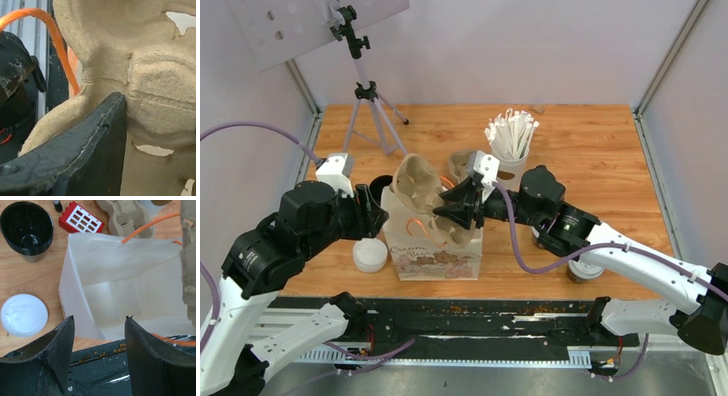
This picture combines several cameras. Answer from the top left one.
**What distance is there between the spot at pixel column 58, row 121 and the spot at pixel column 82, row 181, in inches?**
2.7 inches

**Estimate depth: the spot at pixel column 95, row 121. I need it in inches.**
4.6 inches

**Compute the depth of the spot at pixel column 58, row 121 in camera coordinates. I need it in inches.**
6.1 inches

